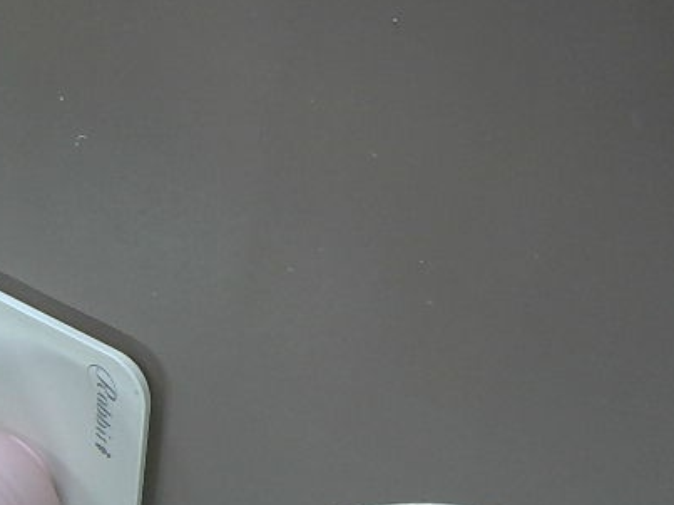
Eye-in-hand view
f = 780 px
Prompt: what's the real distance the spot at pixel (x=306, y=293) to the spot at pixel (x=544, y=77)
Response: 19.0 cm

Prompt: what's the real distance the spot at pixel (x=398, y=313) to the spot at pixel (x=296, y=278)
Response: 6.6 cm

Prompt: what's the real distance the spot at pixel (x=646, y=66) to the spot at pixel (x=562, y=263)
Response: 10.4 cm

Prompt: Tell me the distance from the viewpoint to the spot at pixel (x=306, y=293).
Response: 46.7 cm

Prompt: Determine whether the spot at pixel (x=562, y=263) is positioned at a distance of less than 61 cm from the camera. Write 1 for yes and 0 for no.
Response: 1

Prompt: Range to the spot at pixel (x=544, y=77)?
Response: 35.7 cm

